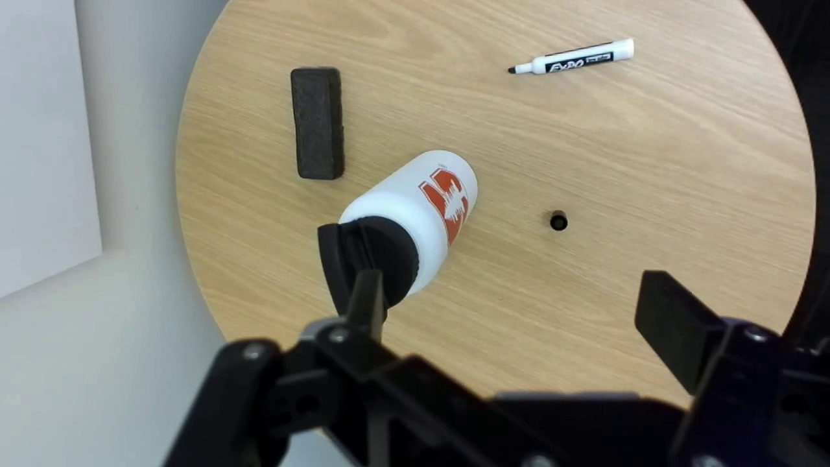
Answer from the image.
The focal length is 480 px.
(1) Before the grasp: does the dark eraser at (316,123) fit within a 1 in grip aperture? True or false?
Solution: False.
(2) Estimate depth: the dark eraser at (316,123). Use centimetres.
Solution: Approx. 54.6 cm.
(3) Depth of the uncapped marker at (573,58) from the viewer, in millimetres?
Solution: Approx. 463 mm.
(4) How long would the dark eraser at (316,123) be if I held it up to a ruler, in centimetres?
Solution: Approx. 12.6 cm.
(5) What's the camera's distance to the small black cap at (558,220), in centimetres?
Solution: Approx. 51.5 cm.
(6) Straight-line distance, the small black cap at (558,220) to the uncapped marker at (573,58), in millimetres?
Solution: Approx. 164 mm.
